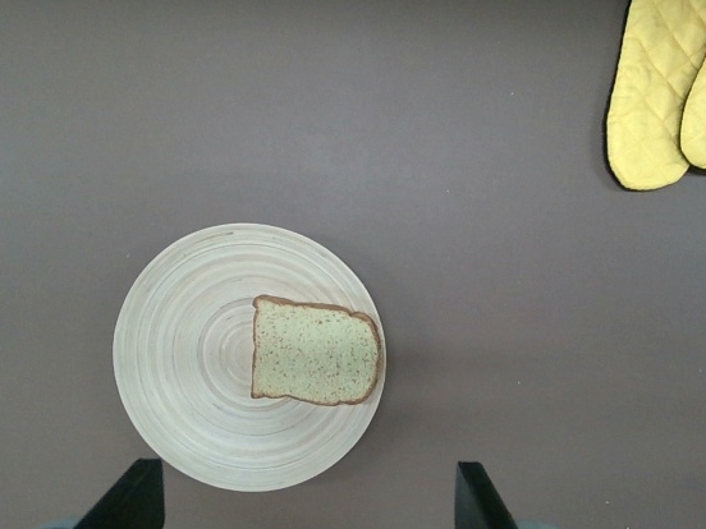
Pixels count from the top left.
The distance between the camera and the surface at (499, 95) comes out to 55.7 centimetres.
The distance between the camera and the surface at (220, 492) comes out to 58.1 centimetres.
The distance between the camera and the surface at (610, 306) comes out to 56.7 centimetres.
